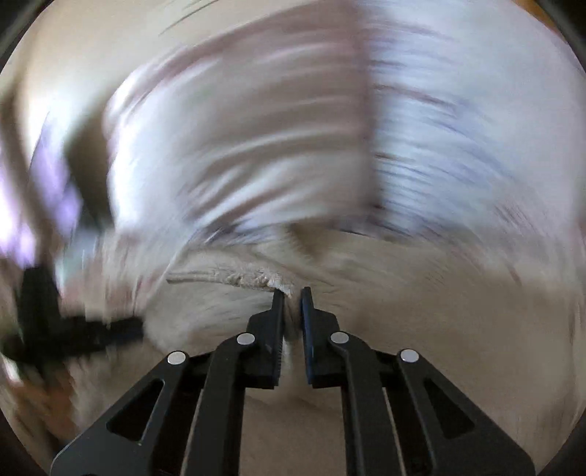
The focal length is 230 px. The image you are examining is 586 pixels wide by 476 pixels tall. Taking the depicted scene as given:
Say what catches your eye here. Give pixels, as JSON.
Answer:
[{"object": "sweater", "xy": [249, 280]}]

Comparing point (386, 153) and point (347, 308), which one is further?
point (386, 153)

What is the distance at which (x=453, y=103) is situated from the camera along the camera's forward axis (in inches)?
6.63

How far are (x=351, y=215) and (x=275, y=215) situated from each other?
9.2 cm

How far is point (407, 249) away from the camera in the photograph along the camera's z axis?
0.21 metres

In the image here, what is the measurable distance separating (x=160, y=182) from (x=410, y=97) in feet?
1.19

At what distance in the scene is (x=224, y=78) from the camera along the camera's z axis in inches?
8.28

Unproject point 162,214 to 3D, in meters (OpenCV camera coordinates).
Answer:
(-0.214, -0.039, 0.328)

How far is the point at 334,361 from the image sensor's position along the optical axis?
6.5 centimetres

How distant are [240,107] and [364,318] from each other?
10.01 inches

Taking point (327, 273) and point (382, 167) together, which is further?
point (382, 167)

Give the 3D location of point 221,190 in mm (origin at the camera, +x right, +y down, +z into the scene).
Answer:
(-95, -63, 286)

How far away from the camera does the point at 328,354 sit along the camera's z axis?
68mm

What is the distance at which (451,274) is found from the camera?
7.56 inches

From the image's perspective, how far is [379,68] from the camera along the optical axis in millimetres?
201

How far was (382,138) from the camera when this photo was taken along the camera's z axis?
0.24 metres

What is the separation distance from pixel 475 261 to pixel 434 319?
10.5 cm

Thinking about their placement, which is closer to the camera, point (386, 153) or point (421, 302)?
point (421, 302)
